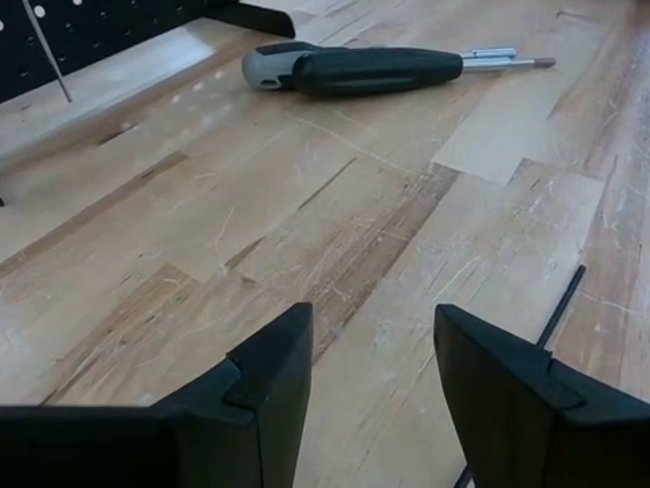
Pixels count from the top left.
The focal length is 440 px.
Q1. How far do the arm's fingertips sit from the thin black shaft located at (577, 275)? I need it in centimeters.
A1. 12.6 centimeters

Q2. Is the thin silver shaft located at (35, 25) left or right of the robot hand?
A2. Left

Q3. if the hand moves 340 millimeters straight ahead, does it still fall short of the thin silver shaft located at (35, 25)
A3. No

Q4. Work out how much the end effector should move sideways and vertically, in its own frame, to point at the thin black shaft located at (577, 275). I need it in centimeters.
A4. Right 9.6 centimeters, down 2.1 centimeters

